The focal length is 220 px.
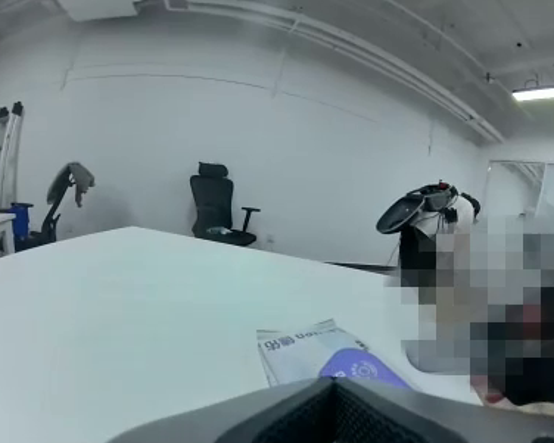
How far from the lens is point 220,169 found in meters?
2.479

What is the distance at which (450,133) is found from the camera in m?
3.016

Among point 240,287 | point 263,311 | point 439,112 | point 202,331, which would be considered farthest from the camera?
point 439,112

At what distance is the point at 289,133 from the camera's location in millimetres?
2640

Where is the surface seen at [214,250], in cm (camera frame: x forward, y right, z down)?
(57.9, -16.2, 7.2)

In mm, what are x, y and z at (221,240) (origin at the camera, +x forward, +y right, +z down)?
(2198, -537, 176)

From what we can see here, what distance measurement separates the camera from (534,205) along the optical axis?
2.137m

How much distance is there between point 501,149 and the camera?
2.742 m

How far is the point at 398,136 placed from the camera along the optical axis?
286.6 cm

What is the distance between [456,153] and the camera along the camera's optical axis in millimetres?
3080

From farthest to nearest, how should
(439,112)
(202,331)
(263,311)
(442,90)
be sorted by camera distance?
(439,112) → (442,90) → (263,311) → (202,331)

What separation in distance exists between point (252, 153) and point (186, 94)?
3.244 feet

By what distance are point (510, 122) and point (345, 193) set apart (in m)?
3.489

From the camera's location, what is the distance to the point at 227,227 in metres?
2.537

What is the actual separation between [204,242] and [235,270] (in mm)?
258

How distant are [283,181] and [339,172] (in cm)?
73.3

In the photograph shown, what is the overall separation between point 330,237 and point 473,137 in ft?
11.117

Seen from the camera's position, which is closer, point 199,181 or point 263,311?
point 263,311

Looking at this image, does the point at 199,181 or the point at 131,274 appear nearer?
the point at 131,274

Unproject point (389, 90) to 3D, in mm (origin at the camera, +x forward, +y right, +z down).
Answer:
(2750, 1453, -1923)

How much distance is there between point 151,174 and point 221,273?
2469mm

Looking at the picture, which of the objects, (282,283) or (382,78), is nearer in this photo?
(282,283)

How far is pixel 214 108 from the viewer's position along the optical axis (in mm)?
2459
